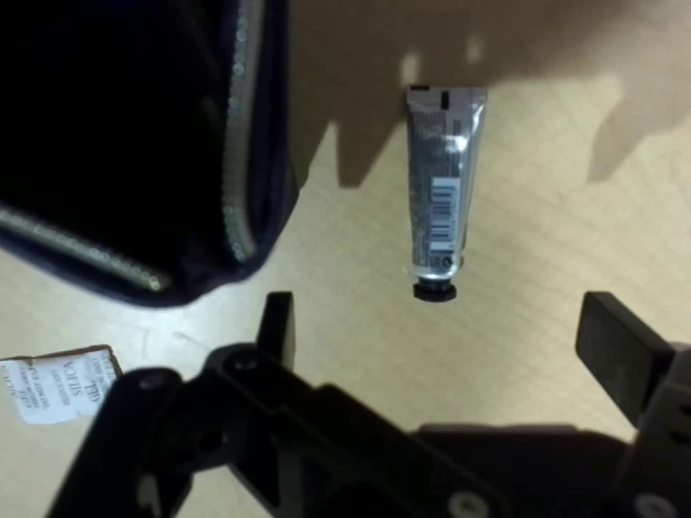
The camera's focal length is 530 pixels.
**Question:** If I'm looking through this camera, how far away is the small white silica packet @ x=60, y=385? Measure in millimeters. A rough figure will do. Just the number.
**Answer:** 233

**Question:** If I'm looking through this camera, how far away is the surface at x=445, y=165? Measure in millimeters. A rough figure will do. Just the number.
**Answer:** 196

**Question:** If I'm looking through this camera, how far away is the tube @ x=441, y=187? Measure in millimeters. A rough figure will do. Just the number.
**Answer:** 198

